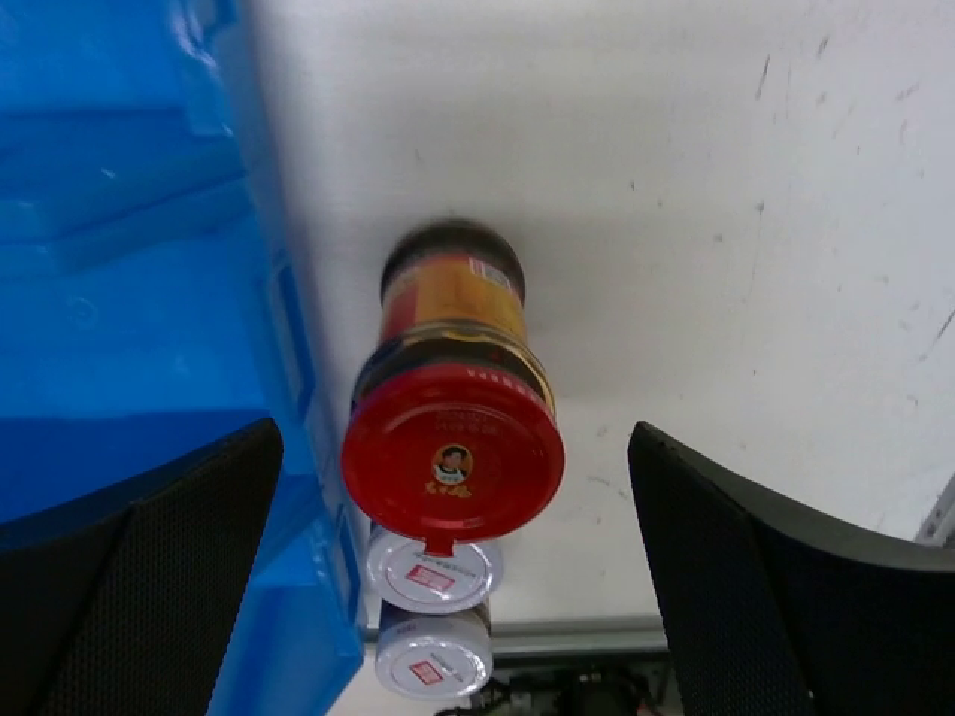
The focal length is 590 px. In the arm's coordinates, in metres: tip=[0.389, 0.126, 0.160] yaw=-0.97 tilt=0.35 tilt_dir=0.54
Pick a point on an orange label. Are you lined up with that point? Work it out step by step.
Orange label: at (449, 287)
Spot straight below the gripper: (453, 410)
Error right in the picture ≈ -0.002 m
Error up in the picture ≈ 0.010 m
Picture right, in the arm's axes = (cos(yaw), sin(yaw)) = (cos(-0.97), sin(-0.97)) = (0.565, -0.825)
Picture up, in the arm's axes = (-sin(yaw), cos(yaw)) = (0.825, 0.565)
Move = error right × picture right + error up × picture up = -0.002 × (0.565, -0.825) + 0.010 × (0.825, 0.565) = (0.007, 0.007) m
Goal = tip + move = (0.389, 0.126) + (0.007, 0.007) = (0.396, 0.133) m
Length of the move = √(0.007² + 0.007²) = 0.010 m
Lined up (within 0.02 m)? 0.010 < 0.02, so yes
